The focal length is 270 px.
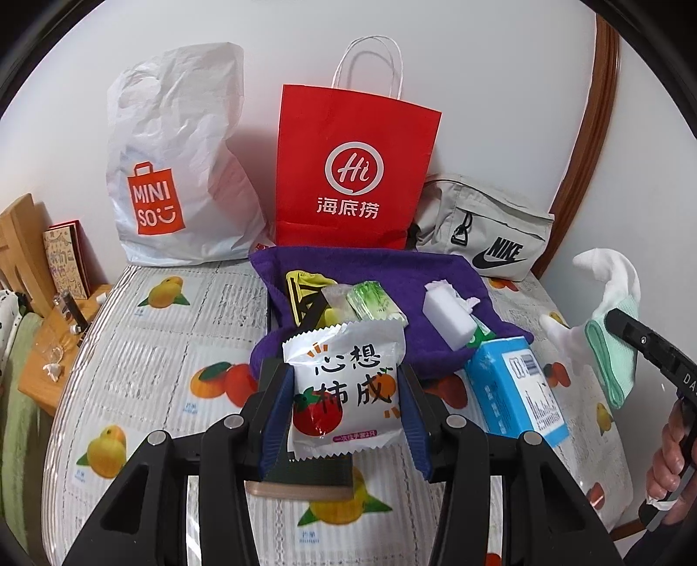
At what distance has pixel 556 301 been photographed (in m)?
0.60

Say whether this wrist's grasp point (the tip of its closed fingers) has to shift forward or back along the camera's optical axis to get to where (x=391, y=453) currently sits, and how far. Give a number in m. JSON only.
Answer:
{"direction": "forward", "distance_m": 0.108}

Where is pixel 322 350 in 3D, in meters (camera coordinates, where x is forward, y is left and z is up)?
(0.121, 0.010, -0.022)

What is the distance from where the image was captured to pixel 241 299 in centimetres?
35.1

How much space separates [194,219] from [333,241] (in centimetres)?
22.9

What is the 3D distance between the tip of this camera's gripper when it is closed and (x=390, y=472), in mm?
168

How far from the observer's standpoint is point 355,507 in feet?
0.63

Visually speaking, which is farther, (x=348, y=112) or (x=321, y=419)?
(x=348, y=112)

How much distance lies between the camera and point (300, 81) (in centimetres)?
33.6

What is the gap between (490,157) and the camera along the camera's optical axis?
466 mm

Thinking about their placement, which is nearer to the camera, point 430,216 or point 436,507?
point 436,507

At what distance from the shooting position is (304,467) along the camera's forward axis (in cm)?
16.4

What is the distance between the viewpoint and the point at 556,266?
0.60m

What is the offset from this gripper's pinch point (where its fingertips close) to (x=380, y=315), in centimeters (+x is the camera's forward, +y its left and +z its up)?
(18.6, -4.4, 2.0)

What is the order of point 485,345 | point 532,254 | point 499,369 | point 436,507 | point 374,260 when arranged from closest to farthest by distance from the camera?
point 436,507 < point 499,369 < point 485,345 < point 374,260 < point 532,254

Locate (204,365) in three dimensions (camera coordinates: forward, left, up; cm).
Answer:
(27.0, 15.8, -7.1)

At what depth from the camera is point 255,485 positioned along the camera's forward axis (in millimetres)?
147

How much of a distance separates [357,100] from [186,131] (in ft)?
0.72

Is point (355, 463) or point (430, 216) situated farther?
point (430, 216)

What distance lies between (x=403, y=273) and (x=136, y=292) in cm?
43.6

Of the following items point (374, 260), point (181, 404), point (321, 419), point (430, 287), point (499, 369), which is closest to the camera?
point (321, 419)

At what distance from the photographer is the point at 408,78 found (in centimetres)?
34.6

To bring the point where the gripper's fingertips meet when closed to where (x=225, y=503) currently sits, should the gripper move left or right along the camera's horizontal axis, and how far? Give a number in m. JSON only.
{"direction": "left", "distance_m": 0.027}

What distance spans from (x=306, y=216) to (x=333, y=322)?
0.20m

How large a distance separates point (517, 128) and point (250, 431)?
0.69 metres

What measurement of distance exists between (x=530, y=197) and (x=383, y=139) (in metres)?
0.49

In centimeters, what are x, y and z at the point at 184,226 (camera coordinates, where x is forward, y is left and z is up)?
(29.8, 21.0, 10.0)
